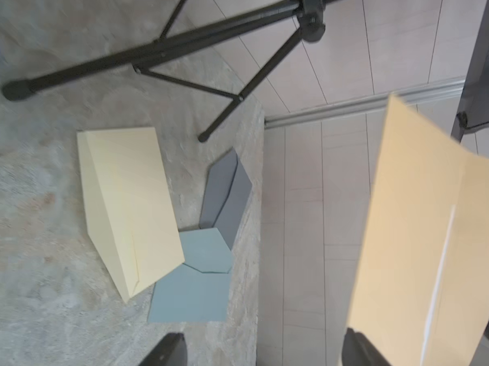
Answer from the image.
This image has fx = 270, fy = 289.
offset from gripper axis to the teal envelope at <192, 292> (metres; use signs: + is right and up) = [-0.135, -0.299]
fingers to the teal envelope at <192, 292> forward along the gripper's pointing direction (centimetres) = 30.3
